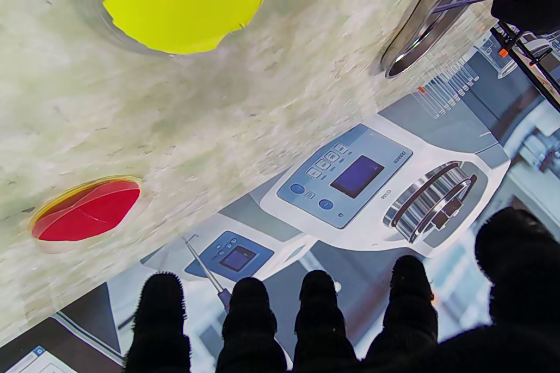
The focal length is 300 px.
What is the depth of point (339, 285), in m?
0.585
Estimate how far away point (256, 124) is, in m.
0.327
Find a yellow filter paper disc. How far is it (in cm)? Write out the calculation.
Pixel: (178, 26)
Edges: (117, 26), (244, 26)
Apparent span = 244 - 117 = 127 px
Physical span ~ 6.7 cm
Distance = focal length * physical span / apparent span = 300 * 6.7 / 127 = 15.8 cm
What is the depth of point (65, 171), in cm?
18.9
